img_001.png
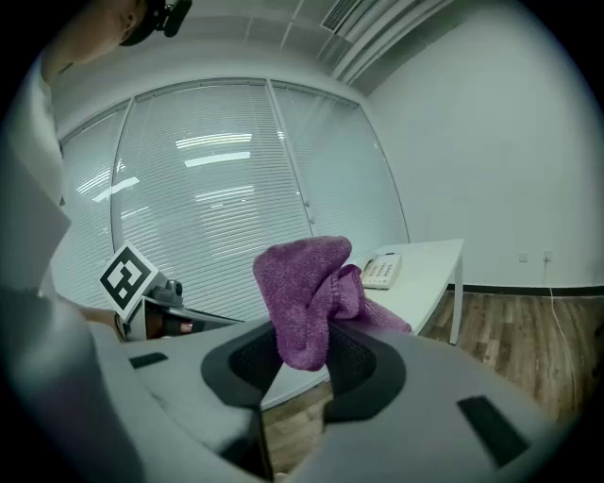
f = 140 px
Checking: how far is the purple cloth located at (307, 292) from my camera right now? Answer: Maybe 8.8 cm.
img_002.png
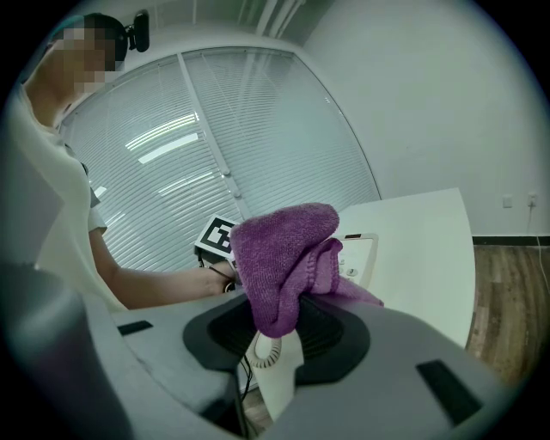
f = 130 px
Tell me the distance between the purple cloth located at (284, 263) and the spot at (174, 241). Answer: Straight line: 56.9 cm.
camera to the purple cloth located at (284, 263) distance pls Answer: That's 7.7 cm.
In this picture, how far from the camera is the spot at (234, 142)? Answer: The depth is 57.0 cm.
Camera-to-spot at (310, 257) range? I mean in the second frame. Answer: I'd say 8.3 cm.
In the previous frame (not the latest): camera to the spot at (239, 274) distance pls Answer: Estimated at 66.3 cm.
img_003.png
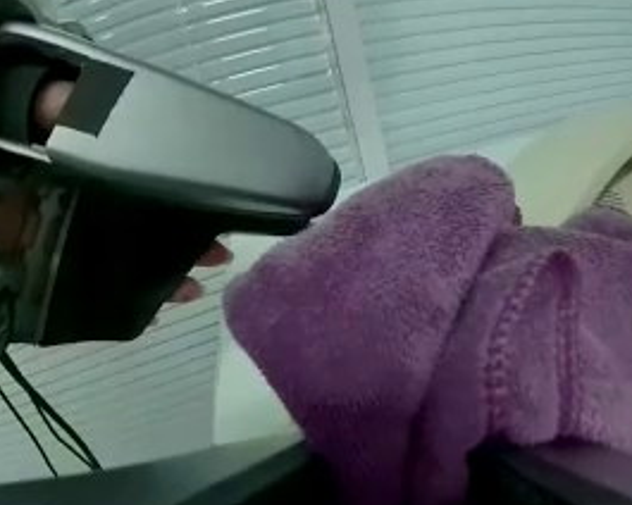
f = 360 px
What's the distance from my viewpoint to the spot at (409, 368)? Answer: The spot at (409, 368) sits about 7.8 cm away.
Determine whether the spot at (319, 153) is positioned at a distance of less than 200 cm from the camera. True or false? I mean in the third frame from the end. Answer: True.
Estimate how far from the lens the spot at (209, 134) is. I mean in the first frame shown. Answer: Close to 63.1 cm.
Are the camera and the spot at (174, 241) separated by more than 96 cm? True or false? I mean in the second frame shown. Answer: False.
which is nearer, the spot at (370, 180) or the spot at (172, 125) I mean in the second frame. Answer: The spot at (172, 125) is the nearer one.
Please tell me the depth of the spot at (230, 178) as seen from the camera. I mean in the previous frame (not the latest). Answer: I'd estimate 52.6 cm.
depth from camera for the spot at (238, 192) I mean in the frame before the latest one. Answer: It's 53.3 cm away.
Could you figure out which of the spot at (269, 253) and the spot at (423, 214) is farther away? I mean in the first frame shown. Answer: The spot at (423, 214) is more distant.
